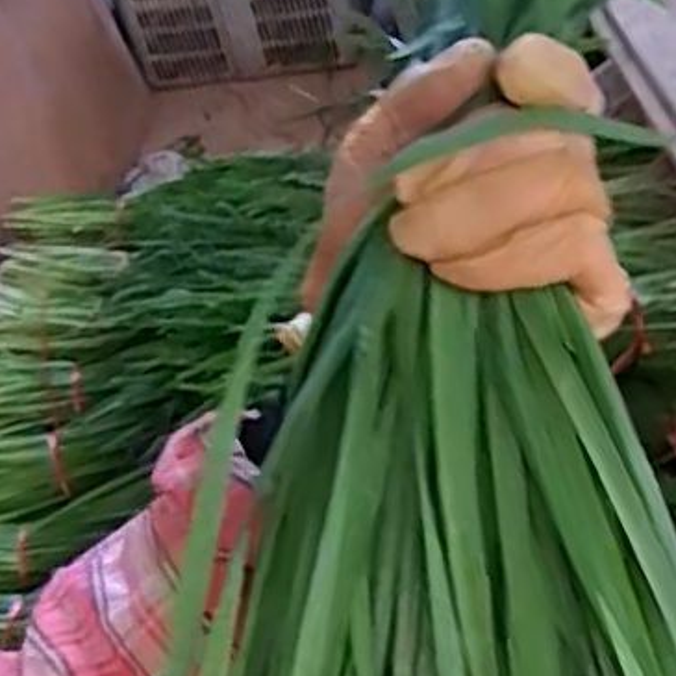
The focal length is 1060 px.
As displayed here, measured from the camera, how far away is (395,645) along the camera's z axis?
0.844 ft

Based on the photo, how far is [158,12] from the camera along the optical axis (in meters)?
1.785

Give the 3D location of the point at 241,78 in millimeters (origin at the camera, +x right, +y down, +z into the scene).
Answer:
(-162, -452, 1872)

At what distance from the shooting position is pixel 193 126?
1786mm

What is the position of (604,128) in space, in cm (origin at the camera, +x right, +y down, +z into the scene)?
(7.5, -5.9, 28.8)

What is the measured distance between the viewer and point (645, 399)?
2.886 feet

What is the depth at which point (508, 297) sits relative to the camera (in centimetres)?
27.1

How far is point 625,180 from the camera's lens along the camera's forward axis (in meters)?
1.056

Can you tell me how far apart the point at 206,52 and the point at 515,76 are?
5.400ft

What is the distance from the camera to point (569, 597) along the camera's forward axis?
250 millimetres

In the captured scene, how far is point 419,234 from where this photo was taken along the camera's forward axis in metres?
0.266

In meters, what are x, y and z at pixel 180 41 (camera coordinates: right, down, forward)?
(-0.259, -0.501, 1.829)

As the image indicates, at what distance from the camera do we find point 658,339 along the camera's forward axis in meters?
0.845
